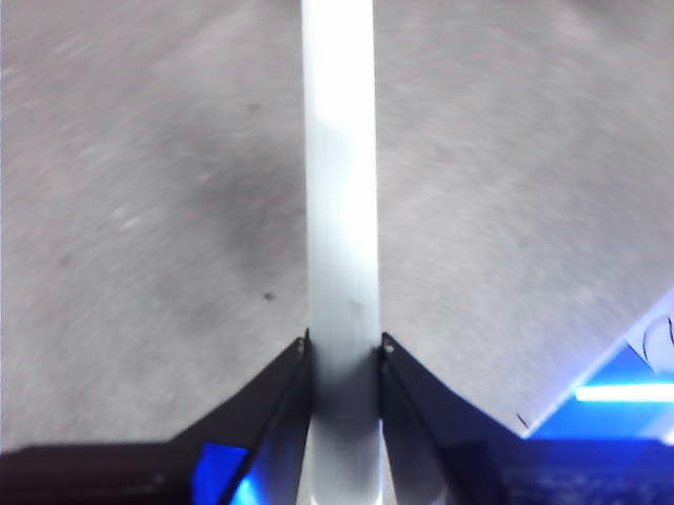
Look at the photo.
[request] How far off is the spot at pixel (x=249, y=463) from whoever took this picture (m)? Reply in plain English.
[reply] The spot at pixel (x=249, y=463) has a depth from the camera of 0.076 m.
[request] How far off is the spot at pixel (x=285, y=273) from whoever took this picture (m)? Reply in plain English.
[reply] The spot at pixel (x=285, y=273) has a depth from the camera of 0.282 m.
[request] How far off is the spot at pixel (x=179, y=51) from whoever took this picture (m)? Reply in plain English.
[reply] The spot at pixel (x=179, y=51) has a depth from the camera of 0.313 m.
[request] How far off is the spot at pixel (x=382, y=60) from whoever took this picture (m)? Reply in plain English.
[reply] The spot at pixel (x=382, y=60) has a depth from the camera of 0.310 m.
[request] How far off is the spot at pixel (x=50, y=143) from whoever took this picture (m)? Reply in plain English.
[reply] The spot at pixel (x=50, y=143) has a depth from the camera of 0.301 m.
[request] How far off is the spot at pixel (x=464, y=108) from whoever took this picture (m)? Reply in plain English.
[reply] The spot at pixel (x=464, y=108) has a depth from the camera of 0.302 m.
